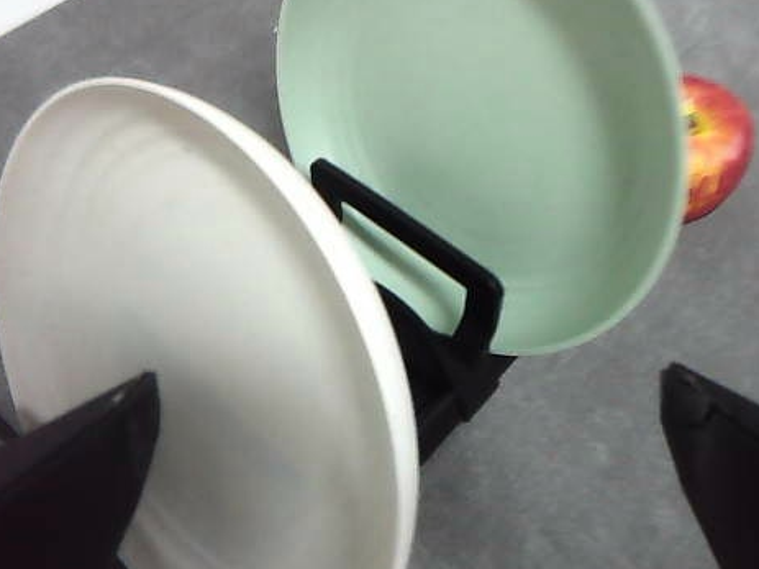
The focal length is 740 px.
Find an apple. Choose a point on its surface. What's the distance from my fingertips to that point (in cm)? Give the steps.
Where the fingertips would meet: pixel (411, 392), depth ≈ 13.3 cm
Apple: pixel (718, 117), depth ≈ 36.2 cm
Ahead = object depth − fingertip depth = 36.2 − 13.3 = 22.9 cm
Right of the fingertips ≈ 14.9 cm
Down from the fingertips ≈ -8.8 cm
Distance = √(ahead² + right² + down²) = √(22.9² + 14.9² + (-8.8)²) = 28.7 cm
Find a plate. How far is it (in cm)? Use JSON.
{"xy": [474, 53], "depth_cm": 31.1}
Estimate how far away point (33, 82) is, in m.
0.483
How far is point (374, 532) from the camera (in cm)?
21.0
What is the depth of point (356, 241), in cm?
37.9
